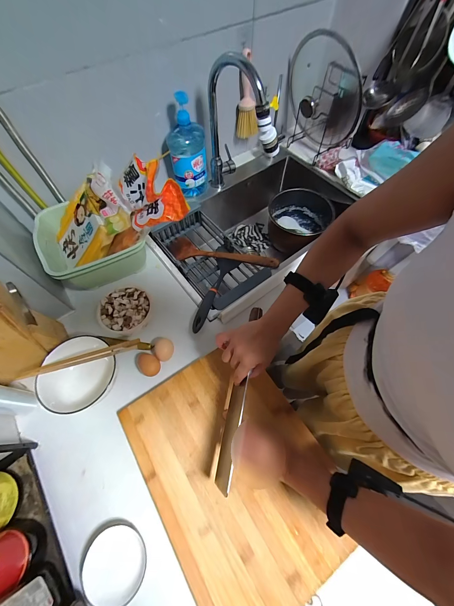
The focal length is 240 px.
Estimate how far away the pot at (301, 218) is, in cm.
92.8
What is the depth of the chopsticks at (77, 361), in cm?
49.2
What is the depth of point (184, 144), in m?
0.674
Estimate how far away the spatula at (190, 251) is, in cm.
75.1
